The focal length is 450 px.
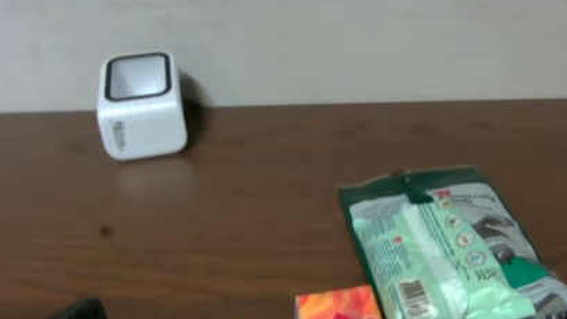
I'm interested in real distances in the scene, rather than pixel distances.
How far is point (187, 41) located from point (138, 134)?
0.159 metres

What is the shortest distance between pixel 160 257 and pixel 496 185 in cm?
30.9

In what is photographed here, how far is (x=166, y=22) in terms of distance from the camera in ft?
1.948

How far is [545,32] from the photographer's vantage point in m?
0.536

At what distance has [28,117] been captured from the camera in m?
0.664

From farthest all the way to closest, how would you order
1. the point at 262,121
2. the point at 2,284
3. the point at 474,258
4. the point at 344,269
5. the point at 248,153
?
1. the point at 262,121
2. the point at 248,153
3. the point at 2,284
4. the point at 344,269
5. the point at 474,258

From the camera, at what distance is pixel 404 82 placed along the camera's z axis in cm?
59.3

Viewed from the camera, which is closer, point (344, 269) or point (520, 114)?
point (344, 269)

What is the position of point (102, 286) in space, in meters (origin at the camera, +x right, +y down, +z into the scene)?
(-0.135, 0.096, 0.353)

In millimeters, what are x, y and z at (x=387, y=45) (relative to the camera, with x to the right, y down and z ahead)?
(135, -146, 571)

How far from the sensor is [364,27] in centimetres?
56.3

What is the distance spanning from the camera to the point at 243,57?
0.604 m

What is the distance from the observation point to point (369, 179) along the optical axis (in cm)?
44.5

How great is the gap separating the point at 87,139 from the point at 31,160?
0.212 feet

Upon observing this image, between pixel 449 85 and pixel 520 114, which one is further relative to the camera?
pixel 449 85

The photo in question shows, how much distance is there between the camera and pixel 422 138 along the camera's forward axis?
1.670ft

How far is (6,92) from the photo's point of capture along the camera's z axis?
67.3cm

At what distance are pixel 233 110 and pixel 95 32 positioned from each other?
20.0 cm

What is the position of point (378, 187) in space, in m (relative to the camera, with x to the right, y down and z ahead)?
(0.090, 0.026, 0.418)

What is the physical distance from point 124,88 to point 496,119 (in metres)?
0.440

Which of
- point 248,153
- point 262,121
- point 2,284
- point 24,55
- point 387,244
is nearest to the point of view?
point 387,244

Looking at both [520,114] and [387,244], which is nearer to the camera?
[387,244]

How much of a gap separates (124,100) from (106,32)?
0.503 feet
